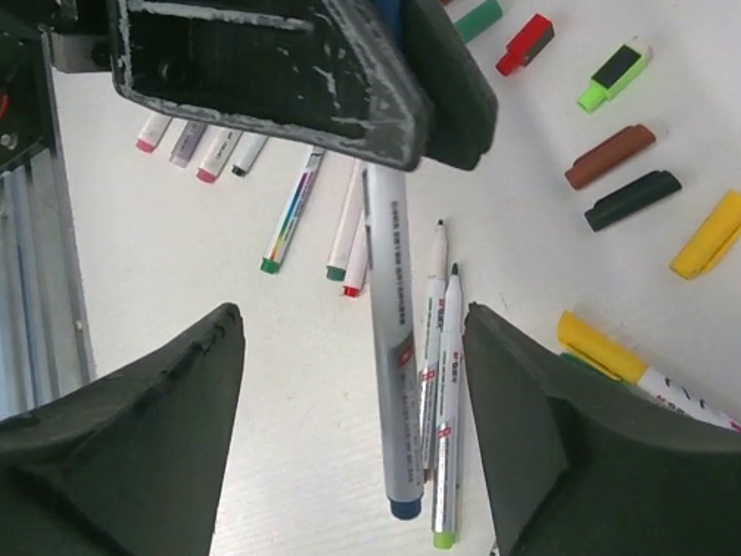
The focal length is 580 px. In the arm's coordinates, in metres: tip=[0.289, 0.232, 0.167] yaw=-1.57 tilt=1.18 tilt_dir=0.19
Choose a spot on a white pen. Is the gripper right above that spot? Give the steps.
White pen: at (451, 344)
Where the gripper would land: (484, 356)
Offset right in the picture ≈ -0.015 m
Offset up in the picture ≈ 0.006 m
Picture right, in the arm's axes = (cos(yaw), sin(yaw)) = (cos(-1.57), sin(-1.57)) = (0.001, -1.000)
Picture up, in the arm's axes = (-sin(yaw), cos(yaw)) = (1.000, 0.001)
Move = offset right × picture right + offset up × picture up = -0.015 × (0.001, -1.000) + 0.006 × (1.000, 0.001) = (0.006, 0.015) m
Target = tip + move = (0.289, 0.232) + (0.006, 0.015) = (0.295, 0.247) m
Length of the move = √(0.006² + 0.015²) = 0.016 m
Lined up (within 0.02 m)? 0.016 < 0.02, so yes
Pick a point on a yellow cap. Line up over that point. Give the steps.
Yellow cap: at (579, 336)
Where the gripper would land: (484, 356)
Offset right in the picture ≈ 0.045 m
Offset up in the picture ≈ 0.007 m
Picture right, in the arm's axes = (cos(yaw), sin(yaw)) = (cos(-1.57), sin(-1.57)) = (0.001, -1.000)
Picture up, in the arm's axes = (-sin(yaw), cos(yaw)) = (1.000, 0.001)
Move = offset right × picture right + offset up × picture up = 0.045 × (0.001, -1.000) + 0.007 × (1.000, 0.001) = (0.007, -0.045) m
Target = tip + move = (0.289, 0.232) + (0.007, -0.045) = (0.296, 0.187) m
Length of the move = √(0.007² + (-0.045)²) = 0.046 m
Lined up to begin with (within 0.02 m)? 0.046 ≥ 0.02, so no
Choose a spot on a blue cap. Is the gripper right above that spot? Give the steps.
Blue cap: at (405, 511)
Where the gripper would land: (484, 356)
Offset right in the picture ≈ 0.003 m
Offset up in the picture ≈ -0.051 m
Picture right, in the arm's axes = (cos(yaw), sin(yaw)) = (cos(-1.57), sin(-1.57)) = (0.001, -1.000)
Picture up, in the arm's axes = (-sin(yaw), cos(yaw)) = (1.000, 0.001)
Move = offset right × picture right + offset up × picture up = 0.003 × (0.001, -1.000) + (-0.051) × (1.000, 0.001) = (-0.051, -0.003) m
Target = tip + move = (0.289, 0.232) + (-0.051, -0.003) = (0.238, 0.229) m
Length of the move = √((-0.051)² + (-0.003)²) = 0.051 m
Lined up (within 0.02 m)? 0.051 ≥ 0.02, so no
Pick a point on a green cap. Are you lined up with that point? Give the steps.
Green cap: at (595, 96)
Where the gripper would land: (484, 356)
Offset right in the picture ≈ 0.063 m
Offset up in the picture ≈ 0.124 m
Picture right, in the arm's axes = (cos(yaw), sin(yaw)) = (cos(-1.57), sin(-1.57)) = (0.001, -1.000)
Picture up, in the arm's axes = (-sin(yaw), cos(yaw)) = (1.000, 0.001)
Move = offset right × picture right + offset up × picture up = 0.063 × (0.001, -1.000) + 0.124 × (1.000, 0.001) = (0.124, -0.063) m
Target = tip + move = (0.289, 0.232) + (0.124, -0.063) = (0.413, 0.169) m
Length of the move = √(0.124² + (-0.063)²) = 0.139 m
Lined up (within 0.02 m)? 0.139 ≥ 0.02, so no
